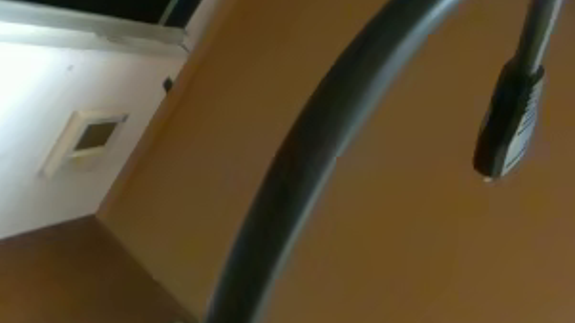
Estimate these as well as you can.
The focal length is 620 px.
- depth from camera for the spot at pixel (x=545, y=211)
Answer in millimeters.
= 884
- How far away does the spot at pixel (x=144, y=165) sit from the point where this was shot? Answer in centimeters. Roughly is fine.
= 113
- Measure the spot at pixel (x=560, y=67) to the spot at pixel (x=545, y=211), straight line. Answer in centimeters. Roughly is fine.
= 19
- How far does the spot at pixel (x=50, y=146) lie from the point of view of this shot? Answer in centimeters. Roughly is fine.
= 89
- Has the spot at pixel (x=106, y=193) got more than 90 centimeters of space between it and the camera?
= yes
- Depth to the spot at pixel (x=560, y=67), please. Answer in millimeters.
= 855
